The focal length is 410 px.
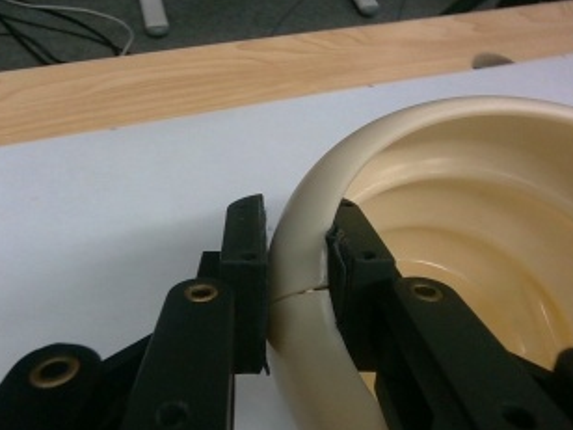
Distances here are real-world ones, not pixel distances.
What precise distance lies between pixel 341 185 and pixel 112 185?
0.188 m

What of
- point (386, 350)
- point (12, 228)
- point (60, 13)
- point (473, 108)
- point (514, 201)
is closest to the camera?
point (386, 350)

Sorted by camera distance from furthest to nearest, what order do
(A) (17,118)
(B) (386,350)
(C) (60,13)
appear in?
1. (C) (60,13)
2. (A) (17,118)
3. (B) (386,350)

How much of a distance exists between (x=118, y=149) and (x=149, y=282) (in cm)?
9.7

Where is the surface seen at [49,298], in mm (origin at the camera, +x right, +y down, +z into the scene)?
(-126, 45, 204)

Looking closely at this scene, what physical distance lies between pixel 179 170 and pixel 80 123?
0.321 feet

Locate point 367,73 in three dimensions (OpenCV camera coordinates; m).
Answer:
(0.071, -0.126, 0.367)

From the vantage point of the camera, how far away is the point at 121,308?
0.208m

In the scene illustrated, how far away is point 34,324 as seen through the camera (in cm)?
19.6

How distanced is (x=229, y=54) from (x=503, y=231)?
10.63 inches

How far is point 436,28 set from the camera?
0.417m

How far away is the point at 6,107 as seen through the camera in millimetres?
286

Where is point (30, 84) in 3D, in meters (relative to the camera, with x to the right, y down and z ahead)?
(-0.202, -0.103, 0.301)

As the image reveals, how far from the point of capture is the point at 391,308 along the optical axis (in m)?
0.069

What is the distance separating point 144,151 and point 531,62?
0.345m

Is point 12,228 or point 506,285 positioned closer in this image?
point 506,285

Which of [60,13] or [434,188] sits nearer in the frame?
[434,188]

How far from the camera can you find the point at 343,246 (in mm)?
82

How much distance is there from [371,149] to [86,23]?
1437 mm

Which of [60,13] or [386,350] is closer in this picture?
[386,350]

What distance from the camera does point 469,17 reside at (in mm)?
436

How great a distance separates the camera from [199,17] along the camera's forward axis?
132.4cm

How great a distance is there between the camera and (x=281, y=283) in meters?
0.086
